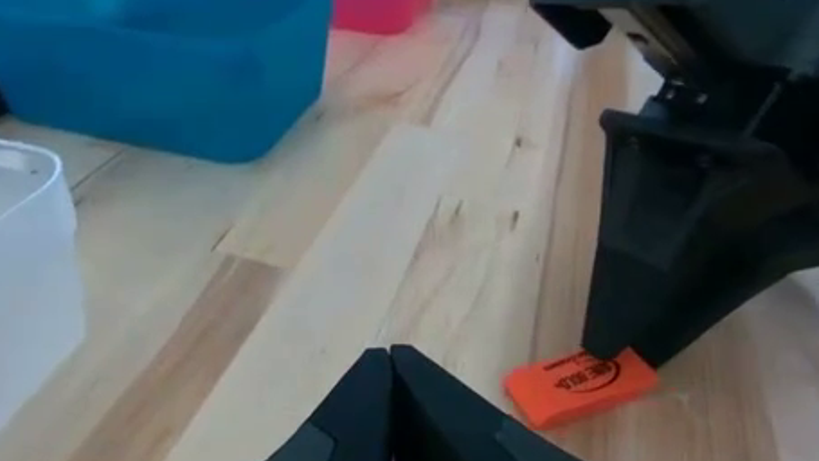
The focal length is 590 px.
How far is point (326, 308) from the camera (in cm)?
22.6
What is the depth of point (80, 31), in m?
0.283
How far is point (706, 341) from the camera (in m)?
0.214
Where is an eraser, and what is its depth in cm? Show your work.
Position in the image: (578, 384)
Edges: (573, 355), (589, 412)
Size in pixels = sqrt((589 - 573)**2 + (412 - 355)**2) = 59 px
Real size ~ 2.1 cm
Depth = focal length * real size / size in pixels = 590 * 2.1 / 59 = 21.0 cm
